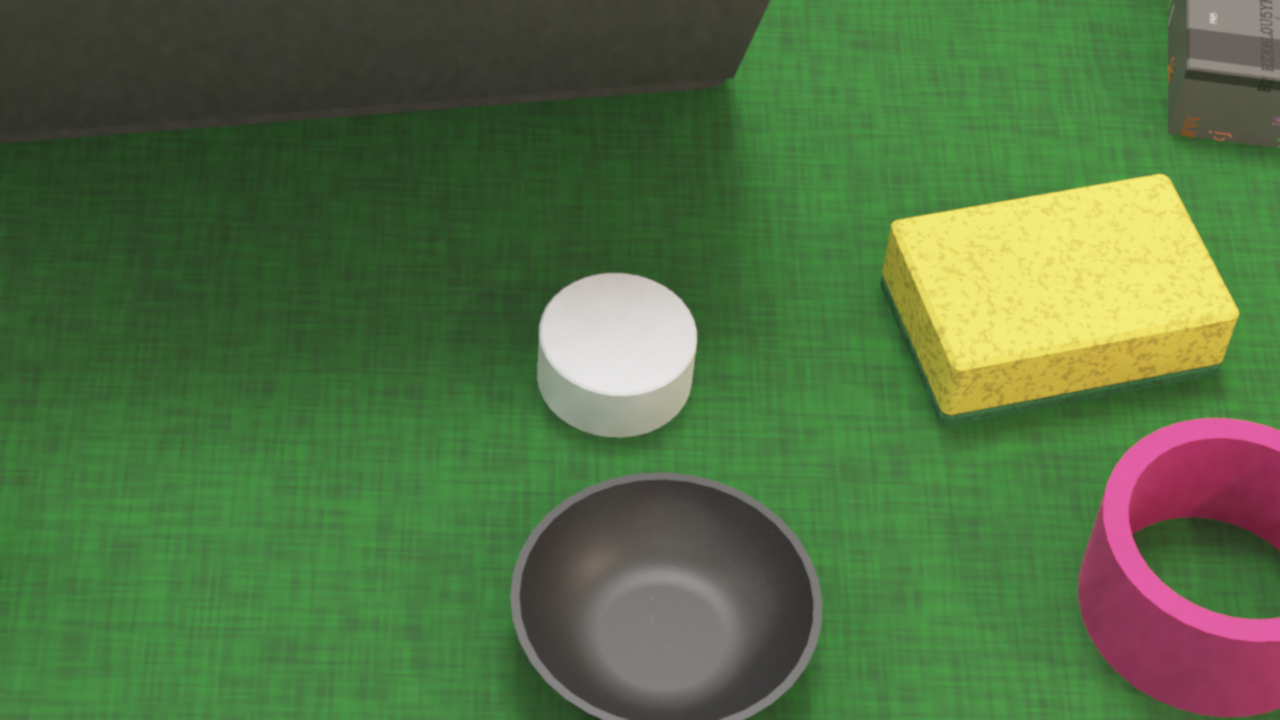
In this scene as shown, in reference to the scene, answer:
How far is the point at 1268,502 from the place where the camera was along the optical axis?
1.019 meters

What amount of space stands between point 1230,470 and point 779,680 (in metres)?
0.186

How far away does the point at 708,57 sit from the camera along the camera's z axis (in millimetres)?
1122

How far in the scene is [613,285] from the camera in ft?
3.459

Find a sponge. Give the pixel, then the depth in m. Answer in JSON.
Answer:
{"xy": [1056, 299], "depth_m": 1.050}

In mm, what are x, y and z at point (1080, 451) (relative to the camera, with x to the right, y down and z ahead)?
(163, 34, 1053)

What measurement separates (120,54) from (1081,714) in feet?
1.368

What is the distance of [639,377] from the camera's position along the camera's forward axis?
1028 mm

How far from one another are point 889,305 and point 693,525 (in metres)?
0.139

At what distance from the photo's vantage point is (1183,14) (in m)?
1.156

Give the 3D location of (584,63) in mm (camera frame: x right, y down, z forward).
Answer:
(-22, -116, 1111)

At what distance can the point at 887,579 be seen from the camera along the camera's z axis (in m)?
1.012

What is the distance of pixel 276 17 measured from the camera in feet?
3.348

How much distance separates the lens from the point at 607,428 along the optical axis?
40.90 inches

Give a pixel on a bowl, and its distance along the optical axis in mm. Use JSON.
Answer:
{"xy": [666, 600], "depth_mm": 996}

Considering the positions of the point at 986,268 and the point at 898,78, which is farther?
the point at 898,78

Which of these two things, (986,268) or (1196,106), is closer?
(986,268)

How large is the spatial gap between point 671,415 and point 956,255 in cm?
12.2

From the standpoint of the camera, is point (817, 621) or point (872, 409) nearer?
point (817, 621)
